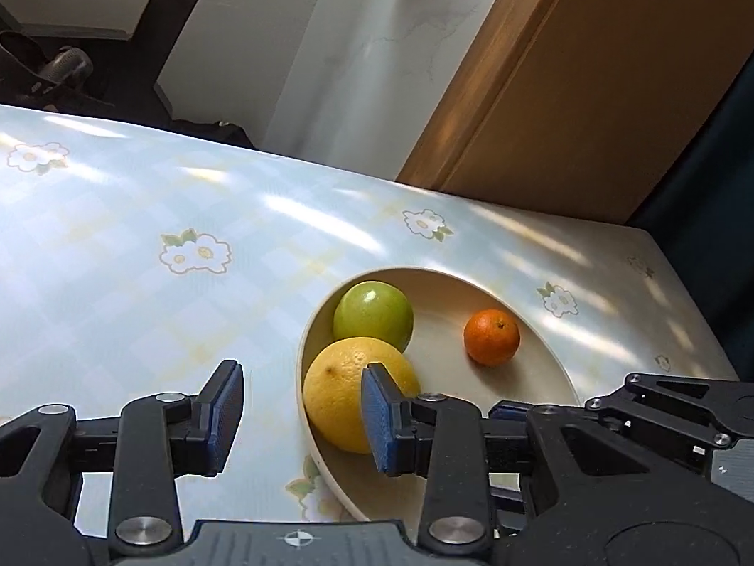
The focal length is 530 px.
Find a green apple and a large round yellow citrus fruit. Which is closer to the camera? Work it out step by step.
Green apple: pixel (371, 311), depth ≈ 28.5 cm
Large round yellow citrus fruit: pixel (331, 387), depth ≈ 23.8 cm
Comparison: 23.8 < 28.5
Answer: large round yellow citrus fruit
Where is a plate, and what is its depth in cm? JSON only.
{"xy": [445, 301], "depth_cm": 35.5}
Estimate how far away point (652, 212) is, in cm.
60.3
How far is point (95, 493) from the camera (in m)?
0.208
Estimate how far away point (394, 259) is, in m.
0.390
